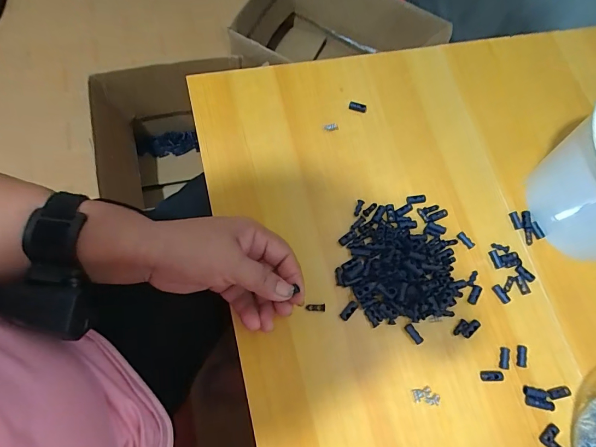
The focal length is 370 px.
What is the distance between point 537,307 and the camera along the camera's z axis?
1.160ft

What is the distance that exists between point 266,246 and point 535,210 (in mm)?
278

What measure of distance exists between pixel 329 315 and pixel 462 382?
0.130 metres

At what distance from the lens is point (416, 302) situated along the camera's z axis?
0.337m

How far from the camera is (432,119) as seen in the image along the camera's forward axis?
409 millimetres

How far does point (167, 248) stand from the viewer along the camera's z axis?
0.267 meters

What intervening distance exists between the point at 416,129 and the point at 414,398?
0.267 m

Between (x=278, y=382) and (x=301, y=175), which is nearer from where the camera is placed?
(x=278, y=382)

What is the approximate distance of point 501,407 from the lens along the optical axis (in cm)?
32.5

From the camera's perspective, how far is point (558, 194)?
360mm

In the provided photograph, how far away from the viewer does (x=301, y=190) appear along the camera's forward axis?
15.03 inches

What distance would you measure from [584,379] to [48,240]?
1.523ft

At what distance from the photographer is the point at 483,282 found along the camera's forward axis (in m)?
0.357

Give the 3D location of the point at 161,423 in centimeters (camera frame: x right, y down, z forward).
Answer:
(-11.7, 17.1, 32.0)

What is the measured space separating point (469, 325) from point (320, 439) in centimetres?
16.5

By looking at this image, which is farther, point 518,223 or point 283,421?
point 518,223

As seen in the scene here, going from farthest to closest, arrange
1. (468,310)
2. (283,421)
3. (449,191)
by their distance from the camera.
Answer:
(449,191), (468,310), (283,421)

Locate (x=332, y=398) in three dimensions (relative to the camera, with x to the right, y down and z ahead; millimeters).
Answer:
(29, 150, 319)

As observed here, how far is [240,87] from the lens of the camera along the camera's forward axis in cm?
41.2

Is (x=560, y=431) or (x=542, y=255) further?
(x=542, y=255)

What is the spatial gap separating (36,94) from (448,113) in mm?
1069

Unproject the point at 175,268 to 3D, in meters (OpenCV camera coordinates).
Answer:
(-0.089, 0.033, 0.270)

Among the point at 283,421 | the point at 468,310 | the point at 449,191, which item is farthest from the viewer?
the point at 449,191
